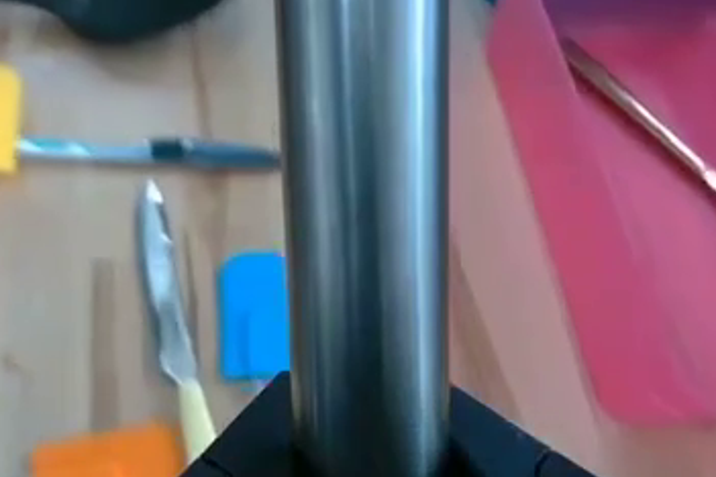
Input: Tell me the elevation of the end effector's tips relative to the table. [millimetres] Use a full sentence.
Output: The fingertips are 174 mm off the table.
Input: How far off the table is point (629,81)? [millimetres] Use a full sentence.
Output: Relative to the table, the height of point (629,81) is 0 mm.
